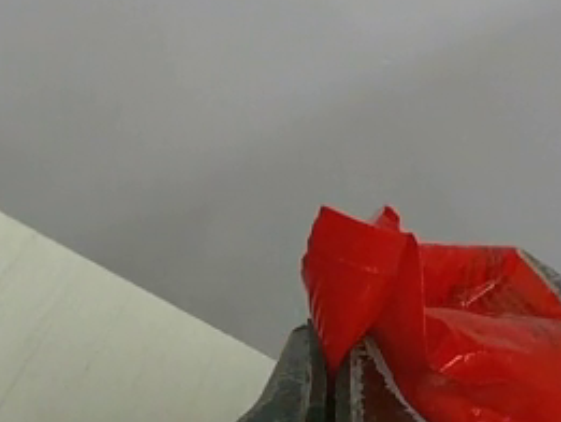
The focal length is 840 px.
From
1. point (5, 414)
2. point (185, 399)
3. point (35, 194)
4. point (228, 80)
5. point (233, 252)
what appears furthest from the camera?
point (233, 252)

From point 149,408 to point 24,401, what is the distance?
0.043 metres

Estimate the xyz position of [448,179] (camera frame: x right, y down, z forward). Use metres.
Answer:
(0.114, -0.021, 0.562)

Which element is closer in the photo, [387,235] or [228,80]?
[387,235]

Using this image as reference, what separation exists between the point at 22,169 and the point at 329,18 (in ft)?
0.659

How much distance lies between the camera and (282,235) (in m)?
0.577

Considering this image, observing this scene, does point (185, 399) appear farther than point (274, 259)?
No

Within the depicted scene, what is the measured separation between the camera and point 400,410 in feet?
0.336

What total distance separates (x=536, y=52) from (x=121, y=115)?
24.7 centimetres

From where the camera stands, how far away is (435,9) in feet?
1.534

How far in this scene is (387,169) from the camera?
1.802 ft

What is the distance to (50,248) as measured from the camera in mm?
328

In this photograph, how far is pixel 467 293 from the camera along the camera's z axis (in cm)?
16.0

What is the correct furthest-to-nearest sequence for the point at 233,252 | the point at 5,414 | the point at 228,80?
the point at 233,252 > the point at 228,80 > the point at 5,414

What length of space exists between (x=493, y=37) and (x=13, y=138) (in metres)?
0.282

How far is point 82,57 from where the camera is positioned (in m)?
0.462

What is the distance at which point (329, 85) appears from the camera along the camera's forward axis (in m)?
0.497

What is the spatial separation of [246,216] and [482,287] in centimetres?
40.3

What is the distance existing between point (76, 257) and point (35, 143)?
0.184m

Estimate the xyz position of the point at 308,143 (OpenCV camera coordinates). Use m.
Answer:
(0.018, -0.042, 0.525)

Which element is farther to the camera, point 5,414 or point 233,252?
point 233,252

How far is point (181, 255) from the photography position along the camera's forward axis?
576mm

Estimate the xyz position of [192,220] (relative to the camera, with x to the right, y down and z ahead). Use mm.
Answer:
(-56, 7, 556)
